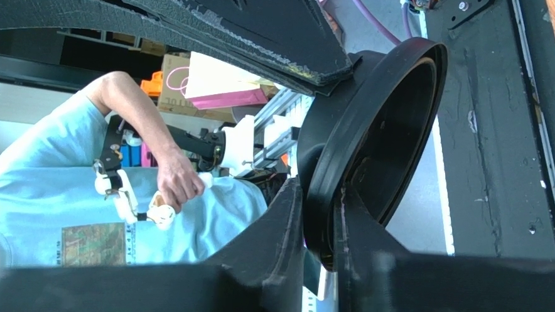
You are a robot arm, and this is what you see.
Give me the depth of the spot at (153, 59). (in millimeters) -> about 4814 millimeters
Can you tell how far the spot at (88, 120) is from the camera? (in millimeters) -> about 1059 millimeters
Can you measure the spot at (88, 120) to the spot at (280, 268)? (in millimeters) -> about 1098 millimeters
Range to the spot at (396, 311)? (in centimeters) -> about 3.2 centimeters
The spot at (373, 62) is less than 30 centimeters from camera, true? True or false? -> true
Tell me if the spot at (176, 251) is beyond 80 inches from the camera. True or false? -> false
